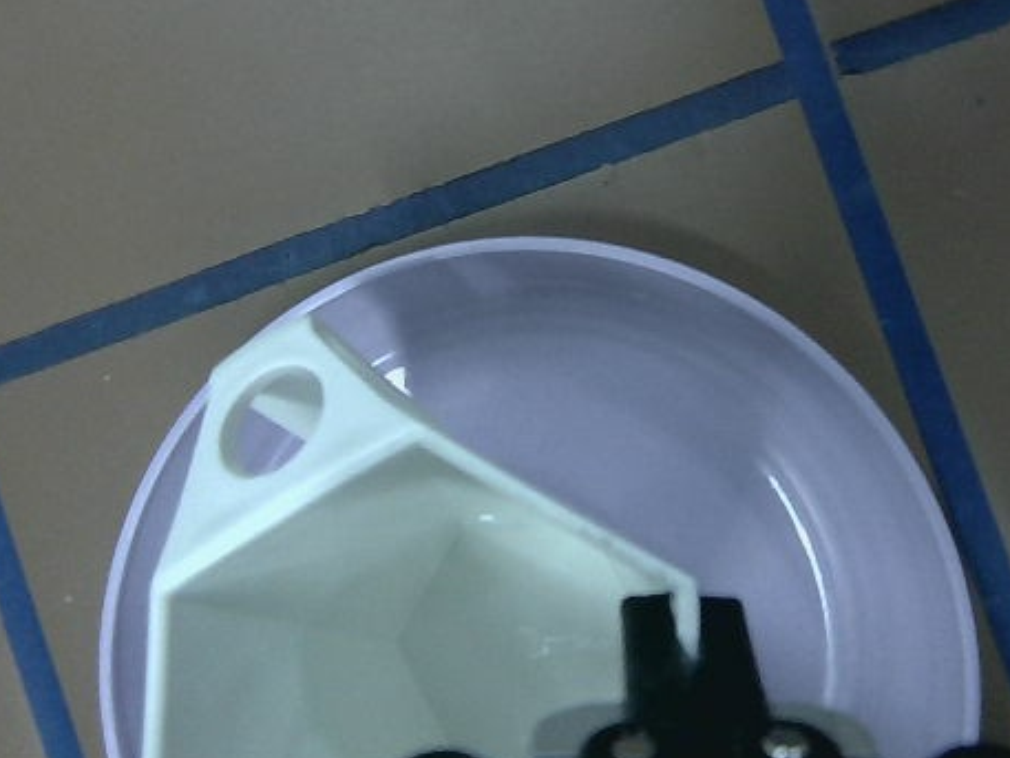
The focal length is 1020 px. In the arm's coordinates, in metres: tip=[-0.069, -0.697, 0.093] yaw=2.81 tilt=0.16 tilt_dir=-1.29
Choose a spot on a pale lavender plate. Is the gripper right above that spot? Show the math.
Pale lavender plate: at (785, 454)
Where the gripper would land: (698, 528)
Offset right in the picture: about 0.020 m
Offset up in the picture: about 0.019 m
Picture right, in the arm's axes = (cos(yaw), sin(yaw)) = (cos(2.81), sin(2.81)) = (-0.946, 0.326)
Picture up, in the arm's axes = (-sin(yaw), cos(yaw)) = (-0.326, -0.946)
Move = offset right * picture right + offset up * picture up = 0.020 * (-0.946, 0.326) + 0.019 * (-0.326, -0.946) = (-0.025, -0.011) m
Goal = tip + move = (-0.069, -0.697) + (-0.025, -0.011) = (-0.094, -0.708) m
Distance to move = sqrt((-0.025)^2 + (-0.011)^2) = 0.027 m
Lined up (within 0.02 m)? 0.027 >= 0.02, so no
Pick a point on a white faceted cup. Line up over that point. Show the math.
White faceted cup: at (365, 630)
Where the gripper would land: (698, 528)
Offset right in the picture: about -0.066 m
Offset up in the picture: about -0.011 m
Picture right, in the arm's axes = (cos(yaw), sin(yaw)) = (cos(2.81), sin(2.81)) = (-0.946, 0.326)
Picture up, in the arm's axes = (-sin(yaw), cos(yaw)) = (-0.326, -0.946)
Move = offset right * picture right + offset up * picture up = -0.066 * (-0.946, 0.326) + (-0.011) * (-0.326, -0.946) = (0.066, -0.011) m
Goal = tip + move = (-0.069, -0.697) + (0.066, -0.011) = (-0.003, -0.708) m
Distance to move = sqrt(0.066^2 + (-0.011)^2) = 0.067 m
Already lined up (within 0.02 m)? 0.067 >= 0.02, so no
